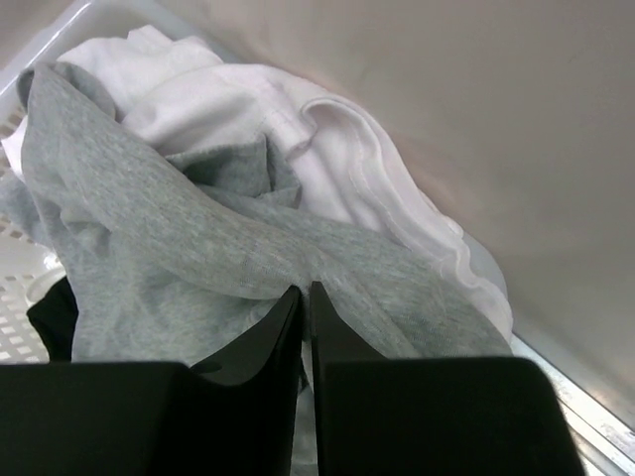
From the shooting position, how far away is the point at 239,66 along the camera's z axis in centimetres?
19.8

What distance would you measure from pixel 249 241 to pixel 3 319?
0.242 metres

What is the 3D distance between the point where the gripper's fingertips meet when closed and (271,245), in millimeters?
23

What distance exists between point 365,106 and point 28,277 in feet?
1.044

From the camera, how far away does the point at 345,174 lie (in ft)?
0.601

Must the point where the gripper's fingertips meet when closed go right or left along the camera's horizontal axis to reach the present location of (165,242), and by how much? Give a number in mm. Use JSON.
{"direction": "left", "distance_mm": 60}

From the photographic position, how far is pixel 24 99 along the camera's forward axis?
255 mm

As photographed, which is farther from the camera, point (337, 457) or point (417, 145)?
point (417, 145)

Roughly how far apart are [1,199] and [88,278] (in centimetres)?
8.7

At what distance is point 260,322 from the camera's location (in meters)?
0.105

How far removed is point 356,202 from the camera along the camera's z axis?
185 millimetres

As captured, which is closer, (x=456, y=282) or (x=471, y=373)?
(x=471, y=373)

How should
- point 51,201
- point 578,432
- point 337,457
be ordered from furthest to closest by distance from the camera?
1. point 578,432
2. point 51,201
3. point 337,457

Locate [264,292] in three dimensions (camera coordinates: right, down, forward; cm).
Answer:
(-2.2, 2.0, 15.6)

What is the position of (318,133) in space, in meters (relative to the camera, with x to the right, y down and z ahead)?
(0.000, -0.053, 0.190)

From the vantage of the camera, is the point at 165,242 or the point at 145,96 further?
the point at 145,96

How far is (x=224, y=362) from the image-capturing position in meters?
0.077

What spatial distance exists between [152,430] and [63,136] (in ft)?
0.678

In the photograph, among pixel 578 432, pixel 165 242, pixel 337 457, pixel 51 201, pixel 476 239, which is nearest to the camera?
pixel 337 457

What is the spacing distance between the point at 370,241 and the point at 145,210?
0.329 feet

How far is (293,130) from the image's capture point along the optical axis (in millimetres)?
193

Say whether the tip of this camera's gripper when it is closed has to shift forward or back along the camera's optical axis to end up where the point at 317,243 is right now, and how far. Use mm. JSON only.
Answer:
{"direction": "forward", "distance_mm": 32}

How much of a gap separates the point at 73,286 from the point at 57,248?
2.9cm

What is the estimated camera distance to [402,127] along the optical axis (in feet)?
0.551

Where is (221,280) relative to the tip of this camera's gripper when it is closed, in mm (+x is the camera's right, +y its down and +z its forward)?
(-35, -3, 11)

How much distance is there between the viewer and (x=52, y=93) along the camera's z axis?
7.81 inches

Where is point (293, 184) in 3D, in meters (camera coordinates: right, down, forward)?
(-0.013, -0.029, 0.200)
